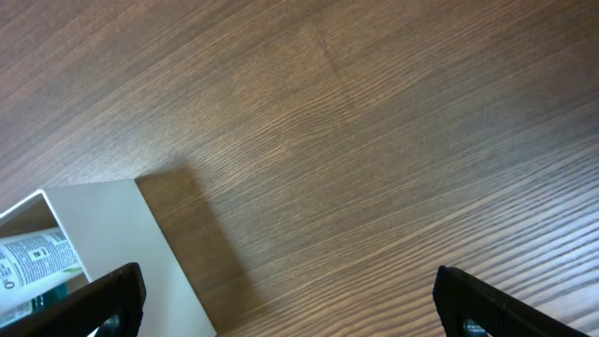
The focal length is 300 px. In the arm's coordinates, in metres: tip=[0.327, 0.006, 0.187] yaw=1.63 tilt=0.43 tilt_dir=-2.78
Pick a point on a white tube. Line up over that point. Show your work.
White tube: at (40, 265)
Going straight down, the gripper lands at: (324, 199)
Error right in the picture ≈ -0.224 m
Error up in the picture ≈ -0.049 m
Picture right, in the arm's axes = (cos(yaw), sin(yaw)) = (cos(1.63), sin(1.63)) = (-0.059, 0.998)
Picture up, in the arm's axes = (-sin(yaw), cos(yaw)) = (-0.998, -0.059)
Move = error right · picture right + error up · picture up = -0.224 · (-0.059, 0.998) + (-0.049) · (-0.998, -0.059) = (0.062, -0.221) m
New position = tip + move = (0.327, 0.006) + (0.062, -0.221) = (0.389, -0.215) m
Distance to move = √(0.062² + (-0.221)²) = 0.230 m
Lined up before the move (within 0.02 m)? 0.230 ≥ 0.02, so no
